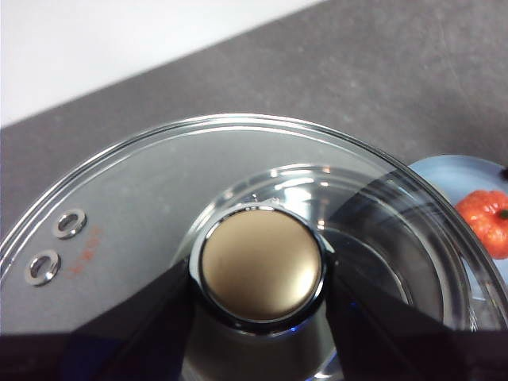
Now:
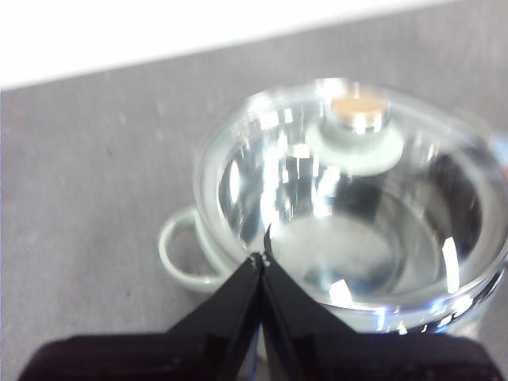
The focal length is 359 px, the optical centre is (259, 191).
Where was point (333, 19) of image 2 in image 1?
[285, 16]
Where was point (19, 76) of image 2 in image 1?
out of view
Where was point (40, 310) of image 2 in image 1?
out of view
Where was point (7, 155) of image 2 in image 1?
out of view
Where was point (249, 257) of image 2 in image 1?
on the gripper
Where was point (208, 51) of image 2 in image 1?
[161, 76]
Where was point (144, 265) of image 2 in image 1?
hidden
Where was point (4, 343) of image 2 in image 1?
out of view
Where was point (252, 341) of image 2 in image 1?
on the gripper
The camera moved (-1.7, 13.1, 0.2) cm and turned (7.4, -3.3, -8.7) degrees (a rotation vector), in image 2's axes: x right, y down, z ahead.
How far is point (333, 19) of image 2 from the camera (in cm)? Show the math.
Same point in image 1: (285, 16)
Lens distortion: small
Corrected for the turn = (285, 16) rotated by (-7.4, 3.3, 8.7) degrees = (326, 76)
Disparity in y = 76 - 19 = 57 px
Pixels from centre = 76 - 191 = -115 px
Depth = (focal length × move down - pixels from centre × move ahead) / disparity = (359 × 13.1 - (-115) × 0.2) / 57 = (4702.9 - (-23)) / 57 = 4725.9 / 57 = 82.9 cm
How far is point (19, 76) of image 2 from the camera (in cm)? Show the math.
Same point in image 1: out of view, so can't triangulate
Depth ≈ 66.7 cm
